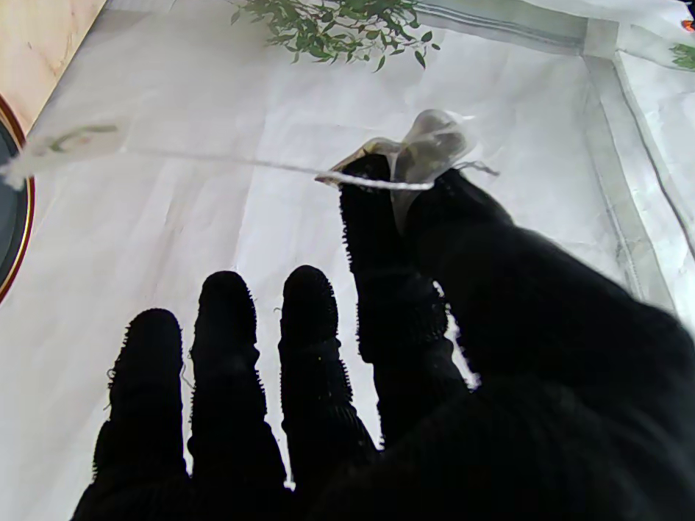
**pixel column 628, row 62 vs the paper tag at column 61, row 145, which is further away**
pixel column 628, row 62

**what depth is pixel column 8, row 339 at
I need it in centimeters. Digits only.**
30.8

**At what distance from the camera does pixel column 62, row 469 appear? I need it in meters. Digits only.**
0.267

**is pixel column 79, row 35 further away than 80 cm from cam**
no

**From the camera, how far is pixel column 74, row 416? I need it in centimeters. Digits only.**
28.6

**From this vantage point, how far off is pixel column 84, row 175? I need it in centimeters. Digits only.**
41.7

